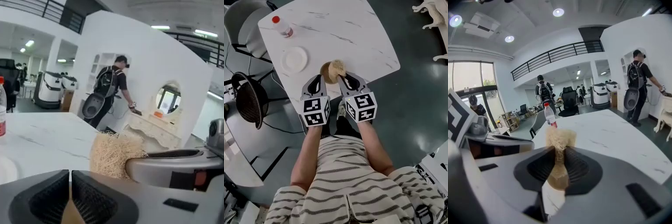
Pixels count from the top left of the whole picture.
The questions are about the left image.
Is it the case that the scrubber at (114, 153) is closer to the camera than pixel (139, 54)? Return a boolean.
True

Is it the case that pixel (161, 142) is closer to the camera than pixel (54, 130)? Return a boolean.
False

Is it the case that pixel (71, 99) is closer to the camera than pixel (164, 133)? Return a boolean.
False

